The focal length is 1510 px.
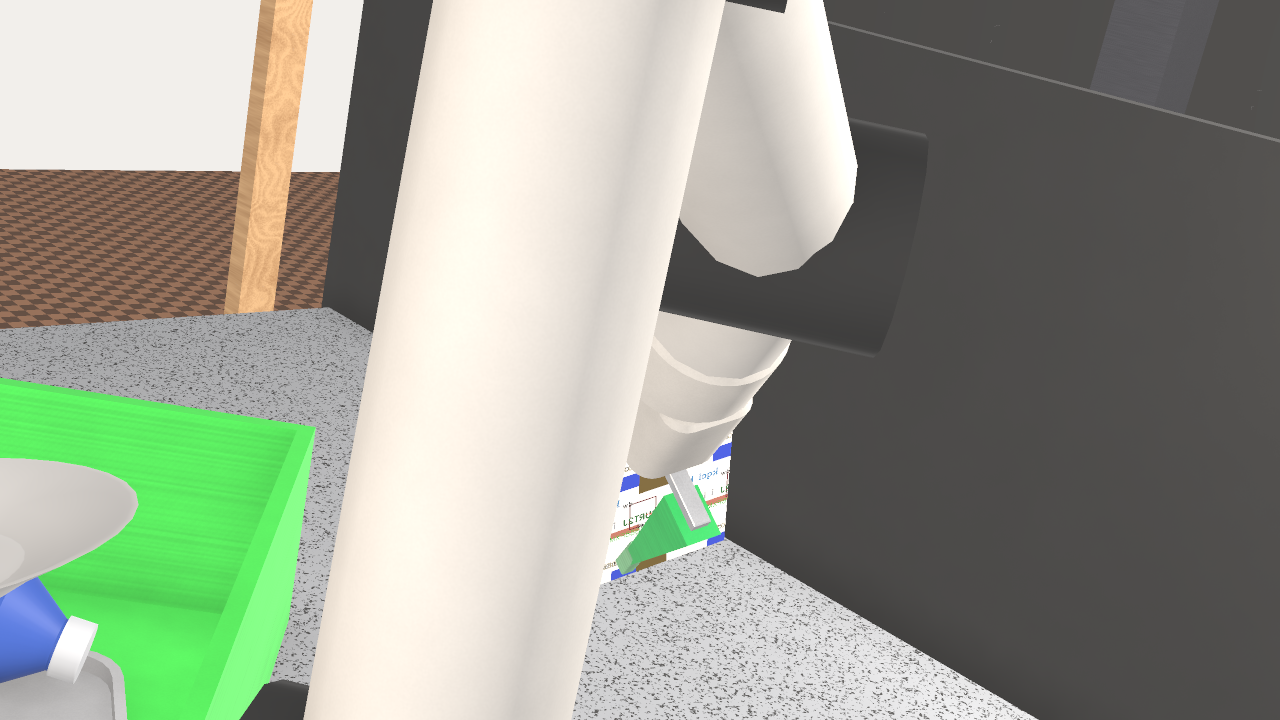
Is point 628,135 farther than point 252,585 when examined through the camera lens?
No

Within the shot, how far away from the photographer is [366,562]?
356 millimetres

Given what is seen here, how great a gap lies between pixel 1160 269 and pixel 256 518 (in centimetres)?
52.3

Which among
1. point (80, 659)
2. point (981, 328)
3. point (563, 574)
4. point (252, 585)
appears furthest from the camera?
point (981, 328)

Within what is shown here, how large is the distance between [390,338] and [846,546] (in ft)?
2.33

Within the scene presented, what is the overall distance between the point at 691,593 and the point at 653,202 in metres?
0.68

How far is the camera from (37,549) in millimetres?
650

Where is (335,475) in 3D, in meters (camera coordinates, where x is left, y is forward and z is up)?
(0.215, 1.065, -0.082)

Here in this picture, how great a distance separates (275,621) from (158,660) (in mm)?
71

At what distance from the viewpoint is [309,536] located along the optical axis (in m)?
0.97

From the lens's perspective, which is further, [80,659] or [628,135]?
[80,659]

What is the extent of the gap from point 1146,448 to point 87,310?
3544mm

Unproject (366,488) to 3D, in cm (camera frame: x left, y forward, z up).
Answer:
(6.4, 35.5, -3.0)

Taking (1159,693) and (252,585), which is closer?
(252,585)

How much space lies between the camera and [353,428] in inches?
45.44

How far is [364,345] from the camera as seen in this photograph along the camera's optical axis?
1.34m

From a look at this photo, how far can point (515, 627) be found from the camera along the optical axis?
0.35 m

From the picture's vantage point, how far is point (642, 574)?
1011mm

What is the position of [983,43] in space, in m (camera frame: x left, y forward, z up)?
(-0.920, 4.042, 0.847)

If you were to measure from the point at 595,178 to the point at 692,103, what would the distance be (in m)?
0.03

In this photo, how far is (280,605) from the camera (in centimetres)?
79.0

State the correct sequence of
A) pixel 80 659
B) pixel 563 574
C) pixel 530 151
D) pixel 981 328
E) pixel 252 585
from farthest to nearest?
pixel 981 328 > pixel 80 659 > pixel 252 585 > pixel 563 574 > pixel 530 151

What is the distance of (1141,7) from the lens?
181.3 centimetres
